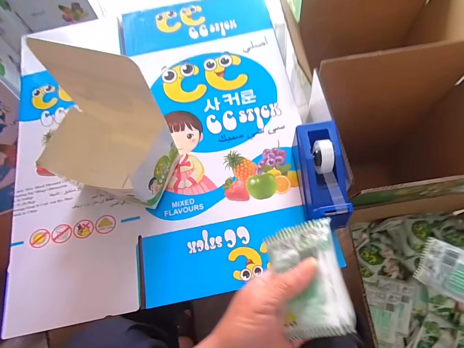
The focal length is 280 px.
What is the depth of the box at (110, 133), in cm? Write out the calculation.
Endpoints: (27, 38), (155, 207)
Actual span ≈ 28.9 cm
Span in pixels = √((155 − 27)² + (207 − 38)²) = 212 px
Distance = focal length × actual span ÷ span in pixels = 280 × 28.9 ÷ 212 = 38.2 cm
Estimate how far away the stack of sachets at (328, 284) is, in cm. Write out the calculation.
Endpoints: (297, 224), (326, 337)
Actual span ≈ 11.4 cm
Span in pixels = √((326 − 297)² + (337 − 224)²) = 117 px
Distance = focal length × actual span ÷ span in pixels = 280 × 11.4 ÷ 117 = 27.3 cm
